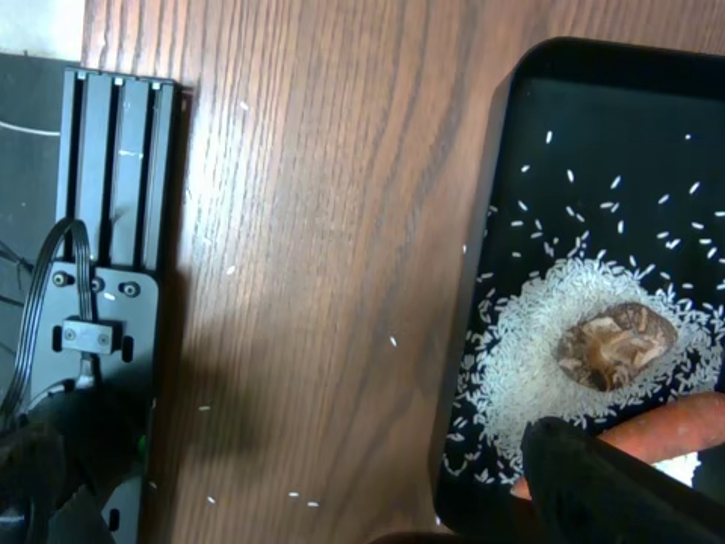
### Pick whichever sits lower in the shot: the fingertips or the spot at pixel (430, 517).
the spot at pixel (430, 517)

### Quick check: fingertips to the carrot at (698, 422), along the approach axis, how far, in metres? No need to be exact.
0.14

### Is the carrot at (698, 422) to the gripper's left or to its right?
right

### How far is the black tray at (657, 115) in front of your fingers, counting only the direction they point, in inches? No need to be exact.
8

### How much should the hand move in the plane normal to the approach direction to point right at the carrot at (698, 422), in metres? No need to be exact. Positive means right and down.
[0.23, 0.13]

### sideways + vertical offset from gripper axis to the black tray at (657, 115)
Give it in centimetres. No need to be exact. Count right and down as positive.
[20, -3]

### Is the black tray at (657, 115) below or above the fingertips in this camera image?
above

